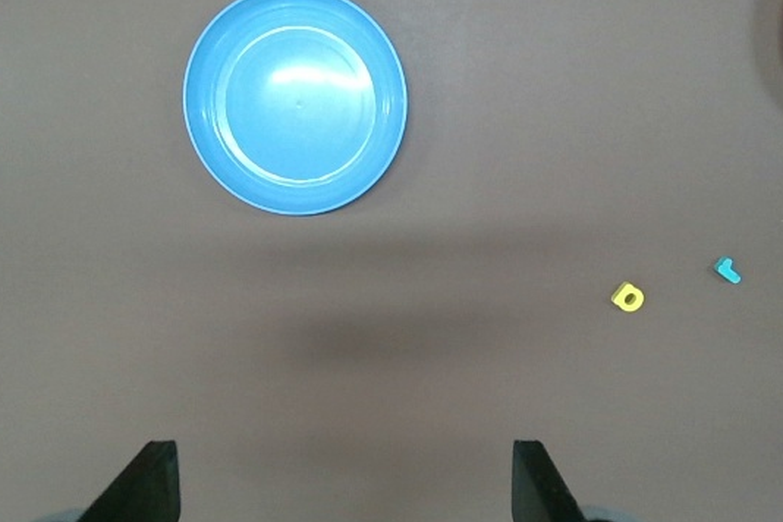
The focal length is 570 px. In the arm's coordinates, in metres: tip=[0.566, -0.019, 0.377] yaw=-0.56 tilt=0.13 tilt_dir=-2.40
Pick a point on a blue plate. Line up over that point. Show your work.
Blue plate: pixel (295, 96)
Where the gripper would land: (386, 216)
Error right in the image ≈ -0.080 m
Error up in the image ≈ 0.113 m
Image right, in the arm's axes = (cos(yaw), sin(yaw)) = (cos(-0.56), sin(-0.56)) = (0.847, -0.531)
Image up, in the arm's axes = (-sin(yaw), cos(yaw)) = (0.531, 0.847)
Move = error right × image right + error up × image up = -0.080 × (0.847, -0.531) + 0.113 × (0.531, 0.847) = (-0.008, 0.138) m
Target = tip + move = (0.566, -0.019) + (-0.008, 0.138) = (0.558, 0.119) m
Distance to move = √((-0.008)² + 0.138²) = 0.138 m
Lined up before the move (within 0.02 m)? 0.138 ≥ 0.02, so no
